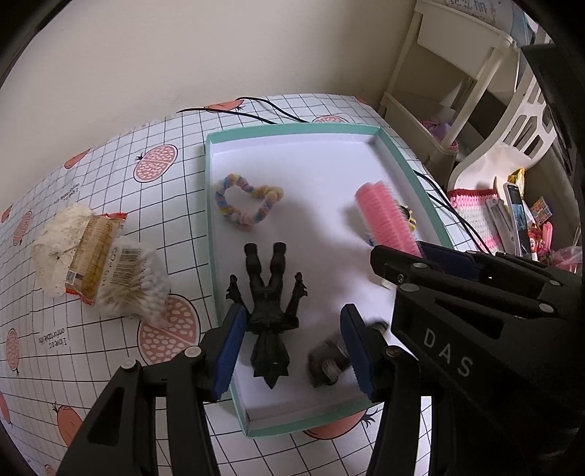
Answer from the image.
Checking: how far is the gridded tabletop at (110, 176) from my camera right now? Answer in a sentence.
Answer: The depth of the gridded tabletop at (110, 176) is 223 millimeters.
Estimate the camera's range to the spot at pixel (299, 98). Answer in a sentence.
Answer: The estimated depth of the spot at pixel (299, 98) from the camera is 326 millimeters.
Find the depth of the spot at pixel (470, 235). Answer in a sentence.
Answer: The distance between the lens and the spot at pixel (470, 235) is 242 millimeters.
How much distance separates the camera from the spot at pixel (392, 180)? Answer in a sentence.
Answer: The depth of the spot at pixel (392, 180) is 256 millimeters.
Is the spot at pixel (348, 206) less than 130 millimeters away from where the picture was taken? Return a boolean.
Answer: false
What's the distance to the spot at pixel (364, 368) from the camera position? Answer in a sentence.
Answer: The distance between the lens and the spot at pixel (364, 368) is 71 millimeters.
